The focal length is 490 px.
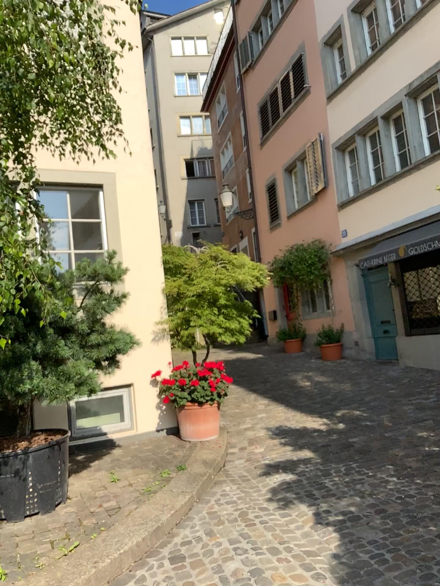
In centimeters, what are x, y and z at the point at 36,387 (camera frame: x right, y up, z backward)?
(-134, -69, -357)

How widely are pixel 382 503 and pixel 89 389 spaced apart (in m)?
2.28

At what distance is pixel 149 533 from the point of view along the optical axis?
3.23 m

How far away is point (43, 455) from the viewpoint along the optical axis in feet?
11.7

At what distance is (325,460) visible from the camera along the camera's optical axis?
14.6 feet

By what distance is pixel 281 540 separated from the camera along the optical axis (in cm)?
305

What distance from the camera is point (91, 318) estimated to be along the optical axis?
3738 mm

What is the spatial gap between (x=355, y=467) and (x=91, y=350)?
2411mm

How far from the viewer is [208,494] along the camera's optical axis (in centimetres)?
386

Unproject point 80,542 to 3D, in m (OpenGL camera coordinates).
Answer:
(-0.87, -1.55, -3.03)

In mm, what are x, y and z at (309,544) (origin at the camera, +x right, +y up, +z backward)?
(534, -1532, -2973)

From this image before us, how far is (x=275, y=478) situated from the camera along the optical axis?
4.13 m

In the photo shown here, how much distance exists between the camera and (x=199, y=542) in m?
3.14

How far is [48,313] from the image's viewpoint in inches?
139
